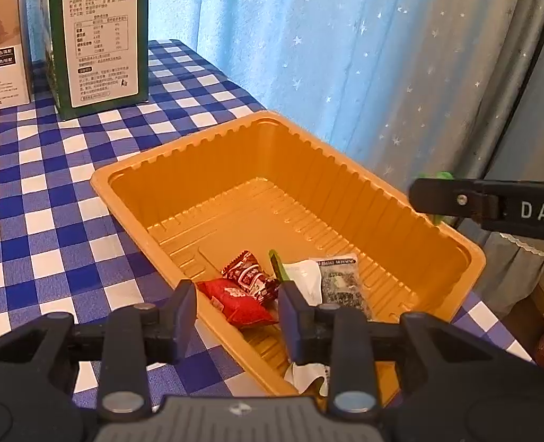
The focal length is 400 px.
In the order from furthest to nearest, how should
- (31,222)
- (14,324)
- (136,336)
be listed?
(31,222), (14,324), (136,336)

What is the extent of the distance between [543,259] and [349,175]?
1104 mm

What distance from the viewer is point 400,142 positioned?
120.9 centimetres

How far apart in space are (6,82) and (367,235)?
504mm

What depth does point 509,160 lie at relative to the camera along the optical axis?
1.06 m

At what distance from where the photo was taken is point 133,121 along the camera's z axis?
0.47 m

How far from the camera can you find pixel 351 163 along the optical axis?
369mm

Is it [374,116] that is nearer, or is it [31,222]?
[31,222]

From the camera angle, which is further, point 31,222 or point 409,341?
point 31,222

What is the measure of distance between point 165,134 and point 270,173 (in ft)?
0.45

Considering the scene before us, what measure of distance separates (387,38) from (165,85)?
2.162ft

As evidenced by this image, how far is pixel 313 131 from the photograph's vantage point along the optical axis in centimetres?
100.2

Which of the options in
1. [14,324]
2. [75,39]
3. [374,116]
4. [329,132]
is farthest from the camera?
[374,116]

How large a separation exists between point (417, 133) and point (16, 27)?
1.11 metres

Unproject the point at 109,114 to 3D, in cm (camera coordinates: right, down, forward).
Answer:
(-21.2, -13.9, 47.4)

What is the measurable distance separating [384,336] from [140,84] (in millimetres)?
490

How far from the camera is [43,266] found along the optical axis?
0.975 ft

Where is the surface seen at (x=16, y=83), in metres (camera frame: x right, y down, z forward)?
(-0.355, -0.188, 0.444)

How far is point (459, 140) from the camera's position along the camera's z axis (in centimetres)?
111.0

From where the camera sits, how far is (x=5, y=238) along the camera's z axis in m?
0.30

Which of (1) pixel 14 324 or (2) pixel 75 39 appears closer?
(1) pixel 14 324

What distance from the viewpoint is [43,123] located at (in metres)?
0.44

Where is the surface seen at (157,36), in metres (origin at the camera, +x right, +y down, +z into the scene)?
(-0.228, -0.374, 0.717)
